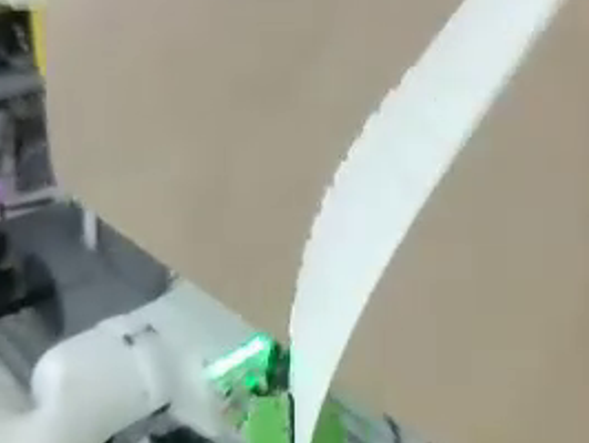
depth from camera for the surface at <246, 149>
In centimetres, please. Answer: 63.9
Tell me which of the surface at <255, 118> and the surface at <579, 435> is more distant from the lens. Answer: surface at <255, 118>
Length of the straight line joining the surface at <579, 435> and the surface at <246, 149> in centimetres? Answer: 33.7
